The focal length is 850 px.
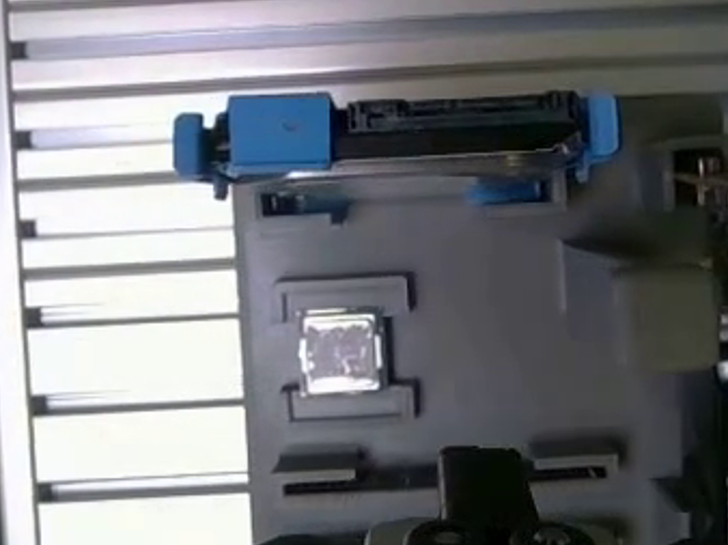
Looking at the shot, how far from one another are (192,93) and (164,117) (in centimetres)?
1.6

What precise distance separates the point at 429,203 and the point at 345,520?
5.56 inches

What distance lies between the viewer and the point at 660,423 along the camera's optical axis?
14.55 inches

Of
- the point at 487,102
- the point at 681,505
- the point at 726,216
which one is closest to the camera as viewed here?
the point at 487,102

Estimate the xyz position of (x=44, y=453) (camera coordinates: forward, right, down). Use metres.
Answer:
(0.396, -0.142, 0.080)

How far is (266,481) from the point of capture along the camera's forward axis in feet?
1.251

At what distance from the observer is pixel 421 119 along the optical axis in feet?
0.722

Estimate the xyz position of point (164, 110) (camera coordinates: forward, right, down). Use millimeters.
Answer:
(380, -88, -72)

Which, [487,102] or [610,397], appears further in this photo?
[610,397]

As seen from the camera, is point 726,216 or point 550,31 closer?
point 726,216

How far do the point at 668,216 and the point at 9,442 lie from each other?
1.014 feet

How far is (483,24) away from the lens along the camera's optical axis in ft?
1.204

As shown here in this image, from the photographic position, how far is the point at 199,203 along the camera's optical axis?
38.2 centimetres

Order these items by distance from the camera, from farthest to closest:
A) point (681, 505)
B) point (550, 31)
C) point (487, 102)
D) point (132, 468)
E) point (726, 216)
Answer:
point (132, 468) → point (550, 31) → point (681, 505) → point (726, 216) → point (487, 102)

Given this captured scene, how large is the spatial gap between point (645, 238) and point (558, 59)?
0.286ft

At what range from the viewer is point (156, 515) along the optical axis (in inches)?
15.56

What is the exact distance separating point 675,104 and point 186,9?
22.1 cm

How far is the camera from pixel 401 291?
1.189ft

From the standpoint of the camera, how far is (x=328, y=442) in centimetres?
37.7

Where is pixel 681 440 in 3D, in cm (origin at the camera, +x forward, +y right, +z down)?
(34.4, 13.0, 6.8)

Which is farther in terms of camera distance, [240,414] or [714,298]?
[240,414]

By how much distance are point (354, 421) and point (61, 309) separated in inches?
5.55

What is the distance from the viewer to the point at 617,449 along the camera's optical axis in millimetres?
371
